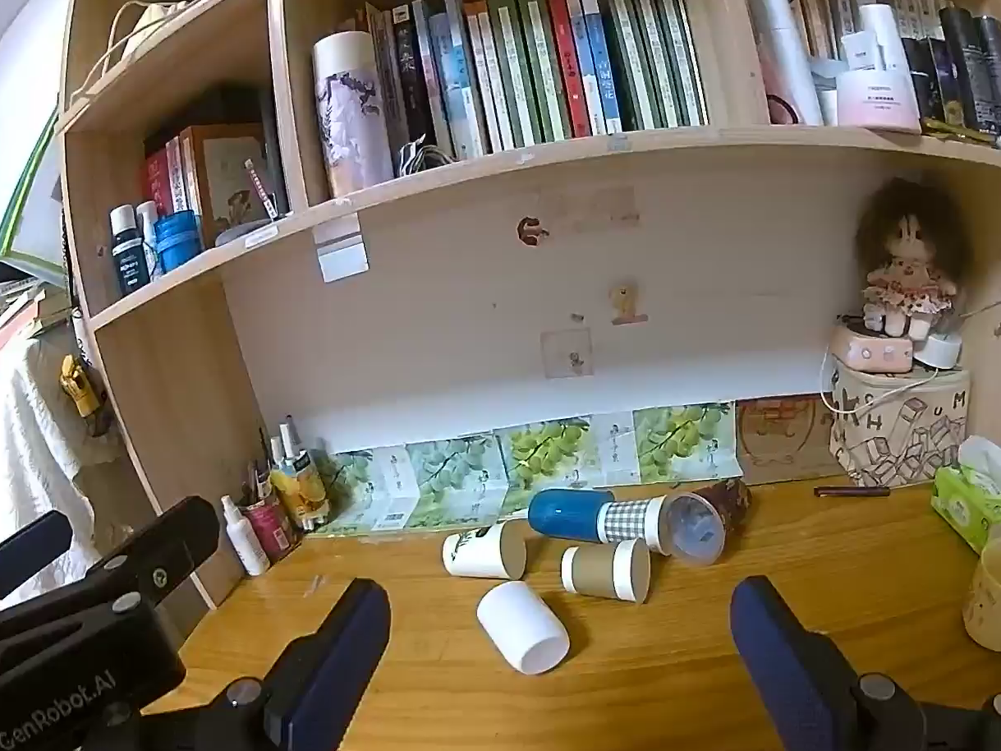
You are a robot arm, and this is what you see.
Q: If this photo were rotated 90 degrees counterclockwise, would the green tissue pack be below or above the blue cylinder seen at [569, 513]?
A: above
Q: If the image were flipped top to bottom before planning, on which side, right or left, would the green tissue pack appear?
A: right
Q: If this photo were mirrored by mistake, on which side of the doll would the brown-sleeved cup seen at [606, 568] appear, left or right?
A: right
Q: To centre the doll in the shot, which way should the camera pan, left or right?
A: right
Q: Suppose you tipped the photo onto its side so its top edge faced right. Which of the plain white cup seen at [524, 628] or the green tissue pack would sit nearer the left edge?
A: the plain white cup
